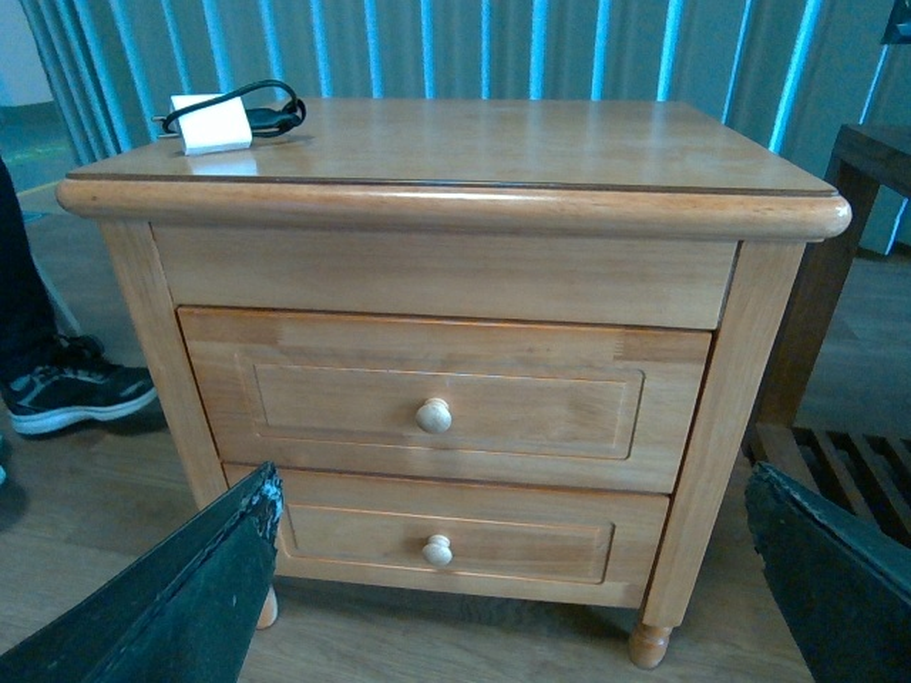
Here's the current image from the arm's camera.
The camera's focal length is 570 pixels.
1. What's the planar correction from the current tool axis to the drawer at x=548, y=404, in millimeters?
57 mm to the right, 170 mm down
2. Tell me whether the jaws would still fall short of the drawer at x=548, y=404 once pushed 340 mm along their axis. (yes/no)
no
